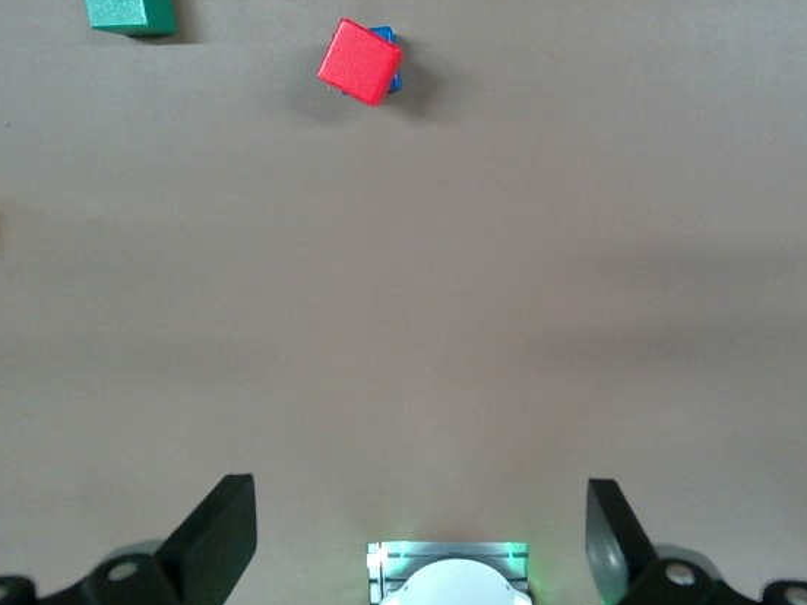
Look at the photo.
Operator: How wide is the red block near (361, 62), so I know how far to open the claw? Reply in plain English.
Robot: Just about 2.0 inches.
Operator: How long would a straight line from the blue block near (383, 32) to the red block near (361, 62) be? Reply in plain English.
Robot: roughly 2.4 inches
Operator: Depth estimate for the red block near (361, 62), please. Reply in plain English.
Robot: That's 16.9 inches.
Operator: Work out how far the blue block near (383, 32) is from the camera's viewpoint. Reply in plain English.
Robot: It's 18.6 inches away.
